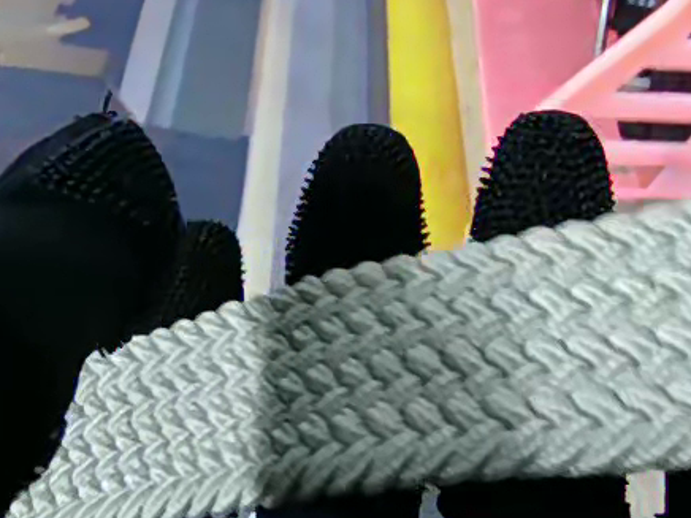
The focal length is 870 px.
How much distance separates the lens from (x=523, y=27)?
0.349 m

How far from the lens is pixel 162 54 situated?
2.272 feet

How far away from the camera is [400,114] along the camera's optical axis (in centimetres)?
70.4

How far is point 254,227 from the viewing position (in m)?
0.600

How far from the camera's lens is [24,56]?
65.6 cm

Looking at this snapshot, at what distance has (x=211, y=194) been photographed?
610 mm

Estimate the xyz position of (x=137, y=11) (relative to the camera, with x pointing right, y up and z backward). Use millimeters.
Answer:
(-176, 208, -718)

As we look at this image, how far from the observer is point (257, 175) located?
24.86 inches

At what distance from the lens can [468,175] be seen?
2.198 feet

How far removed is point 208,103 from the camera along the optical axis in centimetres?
66.9

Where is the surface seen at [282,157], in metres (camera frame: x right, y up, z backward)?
(-0.047, 0.076, -0.648)

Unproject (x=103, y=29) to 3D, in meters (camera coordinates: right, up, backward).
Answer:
(-0.198, 0.188, -0.697)
